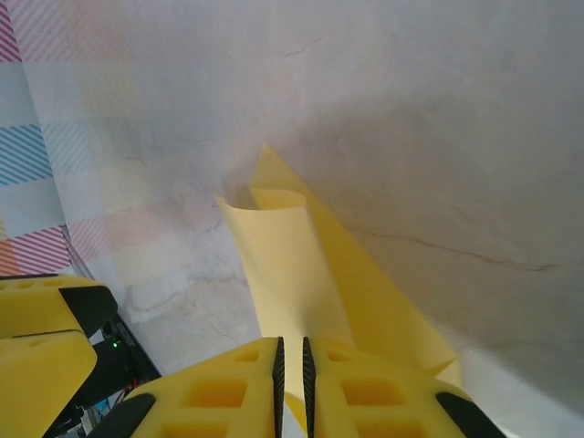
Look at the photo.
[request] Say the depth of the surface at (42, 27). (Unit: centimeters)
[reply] It's 32.9 centimeters away.
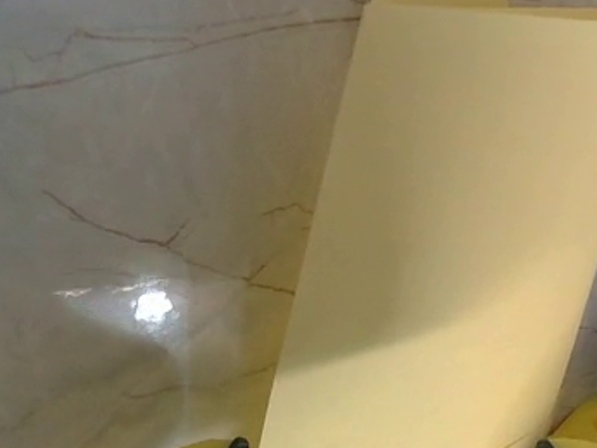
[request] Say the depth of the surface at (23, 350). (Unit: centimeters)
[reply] It's 8.1 centimeters away.
